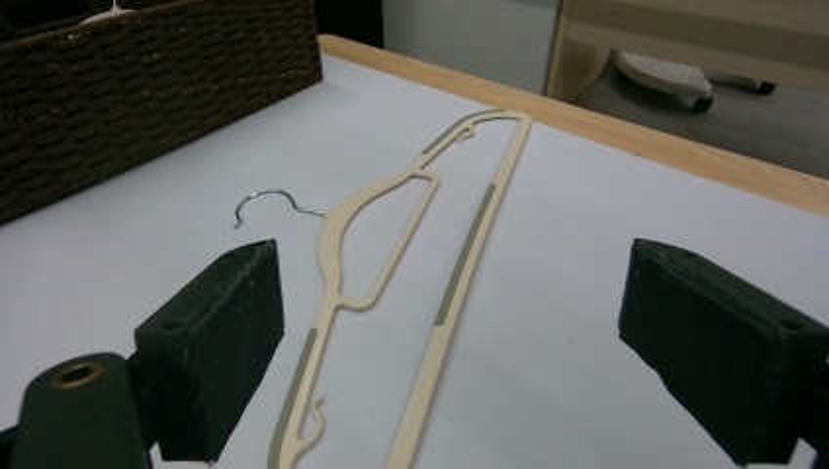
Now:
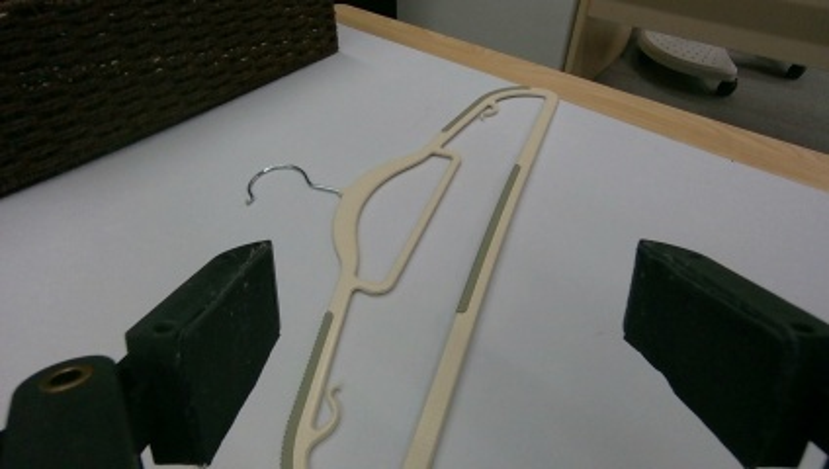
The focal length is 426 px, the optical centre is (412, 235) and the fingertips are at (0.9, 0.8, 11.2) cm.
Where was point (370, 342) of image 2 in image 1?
[353, 356]
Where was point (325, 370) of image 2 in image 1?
[309, 383]
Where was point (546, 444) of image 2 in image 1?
[524, 446]
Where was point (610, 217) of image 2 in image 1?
[581, 231]
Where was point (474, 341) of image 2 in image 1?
[451, 351]
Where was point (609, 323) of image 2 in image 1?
[582, 330]
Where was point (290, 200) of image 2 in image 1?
[276, 222]
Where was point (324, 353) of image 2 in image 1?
[309, 368]
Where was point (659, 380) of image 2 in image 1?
[650, 379]
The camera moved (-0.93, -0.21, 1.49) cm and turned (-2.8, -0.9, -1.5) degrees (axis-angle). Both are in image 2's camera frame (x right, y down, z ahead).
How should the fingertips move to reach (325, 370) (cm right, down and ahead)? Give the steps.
In image 1: (309, 383)
Lens distortion: small, but the parallax is too slight for a reliable depth
Estimated depth ≈ 22.8 cm
Right of the camera = (x - centre x) * depth / focal length = (325 - 412) * 22.8 / 426 = -4.7 cm
Down from the camera = (y - centre y) * depth / focal length = (370 - 235) * 22.8 / 426 = 7.2 cm
Offset = (right, down, depth) - fingertips = (-4.7, 7.2, 22.8) - (0.9, 0.8, 11.2) = (-5.6, 6.4, 11.6) cm
Between the fingers? no
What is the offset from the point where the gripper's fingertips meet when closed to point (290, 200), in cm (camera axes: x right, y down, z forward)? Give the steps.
In image 1: (276, 222)
Lens distortion: small
With the camera's turn undone = (276, 222) rotated by (2.8, 0.9, 1.5) degrees = (284, 198)
Parallax in x = 284 - 290 = -6 px, too small to triangulate
Estimated depth ≈ 32.5 cm
Right of the camera = (x - centre x) * depth / focal length = (290 - 412) * 32.5 / 426 = -9.3 cm
Down from the camera = (y - centre y) * depth / focal length = (200 - 235) * 32.5 / 426 = -2.7 cm
Offset = (right, down, depth) - fingertips = (-9.3, -2.7, 32.5) - (0.9, 0.8, 11.2) = (-10.2, -3.5, 21.3) cm
Between the fingers? no
